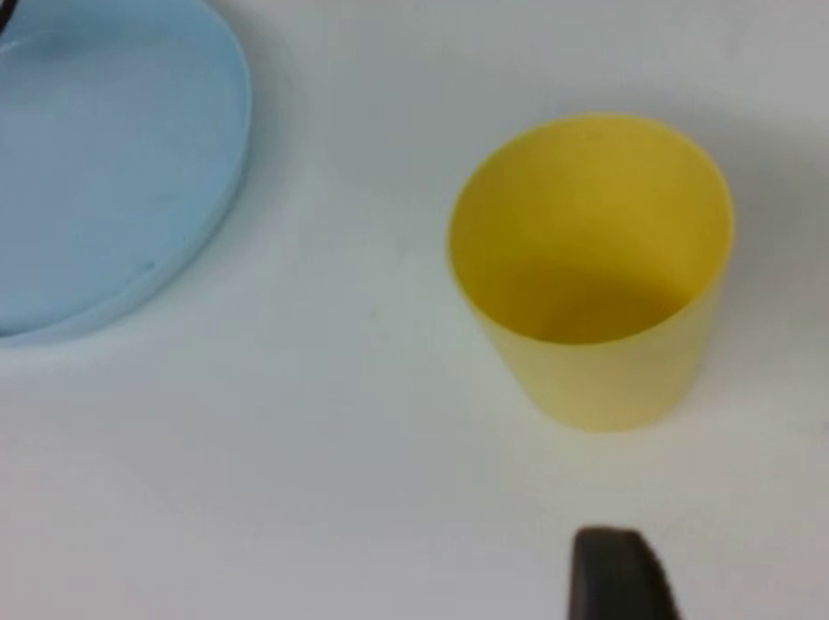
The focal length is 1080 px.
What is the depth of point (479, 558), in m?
0.356
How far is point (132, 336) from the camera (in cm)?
42.8
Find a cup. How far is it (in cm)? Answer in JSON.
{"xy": [594, 229], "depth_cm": 35.8}
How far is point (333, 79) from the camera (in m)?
0.465
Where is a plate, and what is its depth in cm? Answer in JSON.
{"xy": [27, 218], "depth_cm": 46.7}
